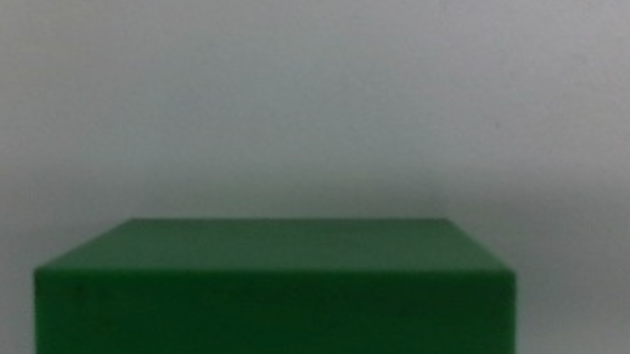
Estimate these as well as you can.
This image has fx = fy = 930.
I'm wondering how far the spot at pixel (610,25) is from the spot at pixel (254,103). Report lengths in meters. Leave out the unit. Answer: 0.056
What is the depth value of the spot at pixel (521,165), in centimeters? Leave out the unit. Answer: 15.1
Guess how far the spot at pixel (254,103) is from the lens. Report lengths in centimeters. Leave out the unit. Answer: 15.0
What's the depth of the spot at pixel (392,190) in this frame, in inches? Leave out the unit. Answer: 5.9
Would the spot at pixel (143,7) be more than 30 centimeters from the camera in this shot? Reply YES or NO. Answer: NO.
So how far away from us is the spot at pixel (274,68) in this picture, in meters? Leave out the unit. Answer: 0.149
